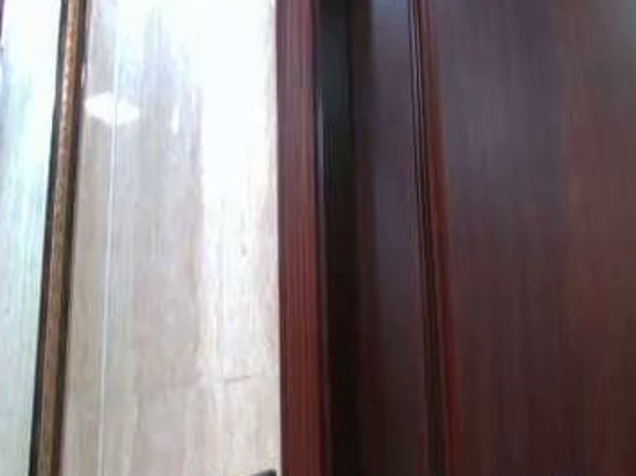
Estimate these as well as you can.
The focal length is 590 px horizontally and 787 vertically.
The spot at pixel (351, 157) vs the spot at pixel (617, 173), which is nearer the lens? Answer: the spot at pixel (617, 173)
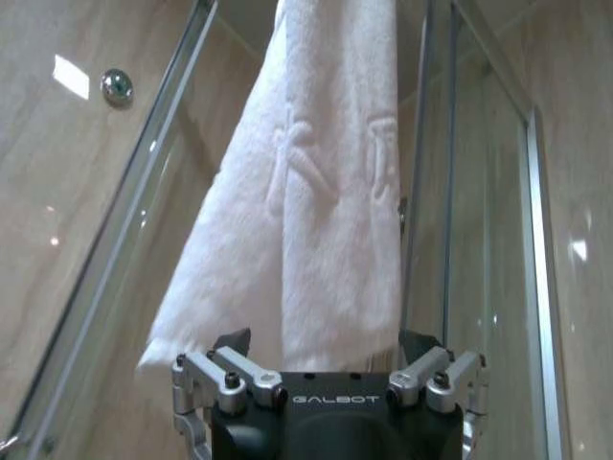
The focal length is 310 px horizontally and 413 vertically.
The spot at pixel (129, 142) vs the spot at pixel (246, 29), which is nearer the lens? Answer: the spot at pixel (129, 142)
